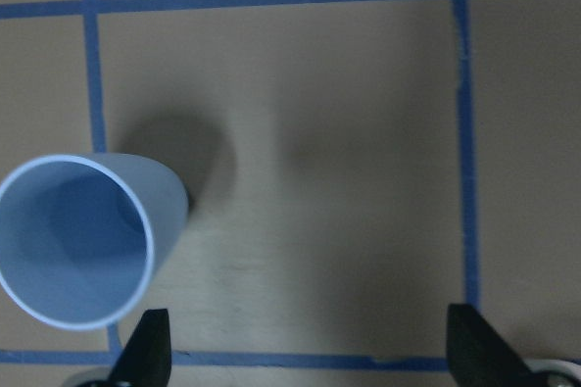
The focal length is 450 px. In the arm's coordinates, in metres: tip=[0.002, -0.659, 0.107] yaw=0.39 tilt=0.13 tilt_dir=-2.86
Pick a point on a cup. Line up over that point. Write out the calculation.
Cup: at (53, 262)
Where the gripper would land: (316, 227)
Gap right in the picture ≈ -0.137 m
Gap up in the picture ≈ -0.007 m
Picture right, in the arm's axes = (cos(yaw), sin(yaw)) = (cos(0.39), sin(0.39)) = (0.925, 0.380)
Picture up, in the arm's axes = (-sin(yaw), cos(yaw)) = (-0.380, 0.925)
Move = gap right · picture right + gap up · picture up = -0.137 · (0.925, 0.380) + (-0.007) · (-0.380, 0.925) = (-0.124, -0.059) m
Target = tip + move = (0.002, -0.659) + (-0.124, -0.059) = (-0.122, -0.718) m
Distance to move = √((-0.124)² + (-0.059)²) = 0.137 m
Lined up to begin with (within 0.02 m)? 0.137 ≥ 0.02, so no
